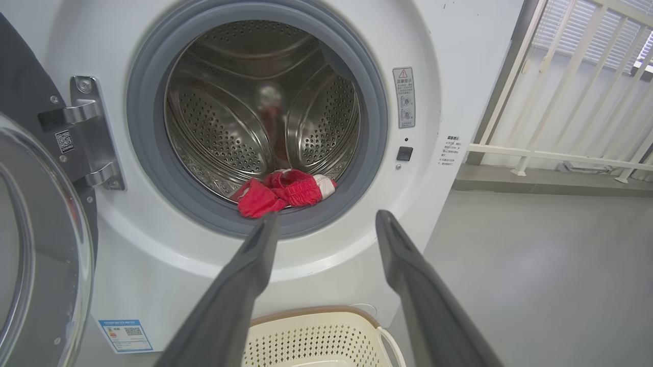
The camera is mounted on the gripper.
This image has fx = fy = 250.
1. What's the 3D distance the point at column 530, row 17 to the point at column 507, row 84 (millimetres)? Just the number.
308
2. If you measured from the camera, would the point at column 516, row 160 or the point at column 510, row 107 be closer?
point at column 510, row 107
3. Work out how far the point at column 516, row 160 is from the point at column 181, row 216. Use millimetres. Just the number.
1854
